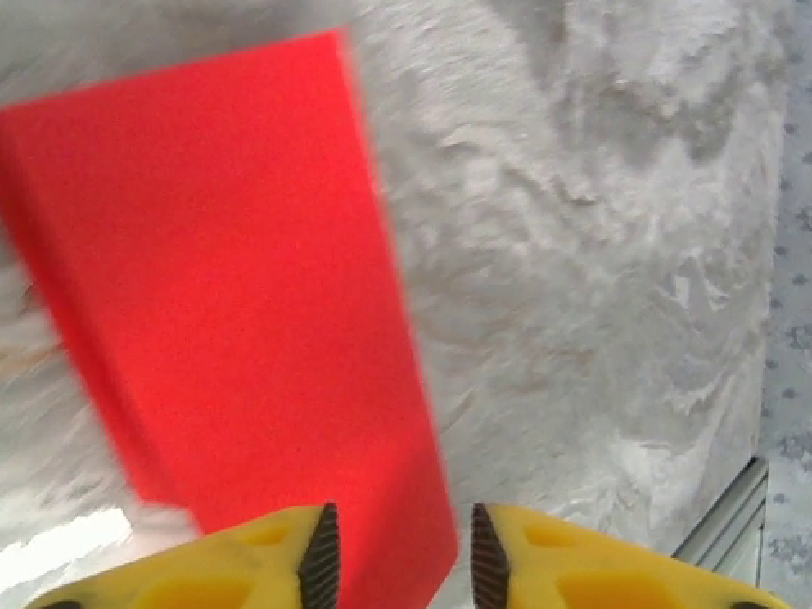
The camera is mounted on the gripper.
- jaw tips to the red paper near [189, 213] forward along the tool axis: 0.065 meters.
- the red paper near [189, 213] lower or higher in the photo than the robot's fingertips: Higher.
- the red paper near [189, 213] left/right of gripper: Left.
